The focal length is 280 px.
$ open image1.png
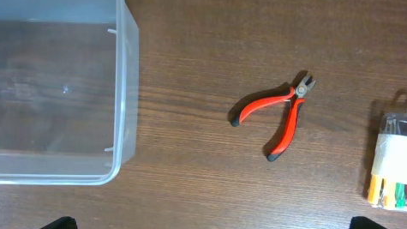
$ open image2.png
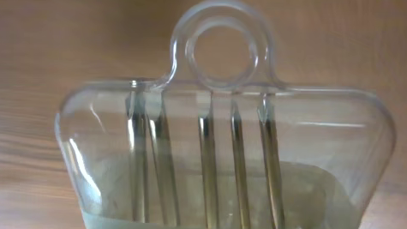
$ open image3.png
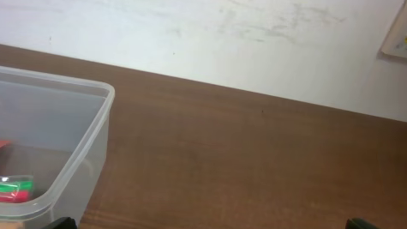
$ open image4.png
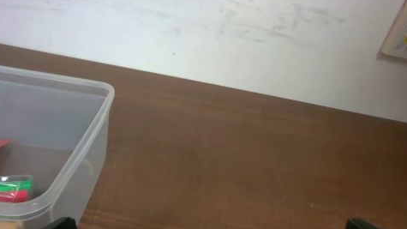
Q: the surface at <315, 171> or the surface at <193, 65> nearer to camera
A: the surface at <315, 171>
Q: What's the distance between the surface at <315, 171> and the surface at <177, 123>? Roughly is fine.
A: 23 centimetres
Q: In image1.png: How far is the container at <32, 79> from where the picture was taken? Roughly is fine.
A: 35 centimetres
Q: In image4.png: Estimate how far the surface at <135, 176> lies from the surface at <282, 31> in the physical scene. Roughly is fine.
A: 42 centimetres
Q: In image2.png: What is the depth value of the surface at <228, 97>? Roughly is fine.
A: 22 centimetres
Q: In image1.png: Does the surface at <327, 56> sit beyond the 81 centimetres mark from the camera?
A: no
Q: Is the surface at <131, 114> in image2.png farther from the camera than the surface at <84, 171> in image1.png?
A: no
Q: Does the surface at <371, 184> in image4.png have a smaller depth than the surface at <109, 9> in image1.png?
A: no
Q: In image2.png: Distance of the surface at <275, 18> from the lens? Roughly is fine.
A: 21 centimetres
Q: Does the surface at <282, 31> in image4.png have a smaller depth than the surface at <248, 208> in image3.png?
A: no
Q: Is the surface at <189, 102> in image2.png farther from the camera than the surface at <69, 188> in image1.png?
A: no
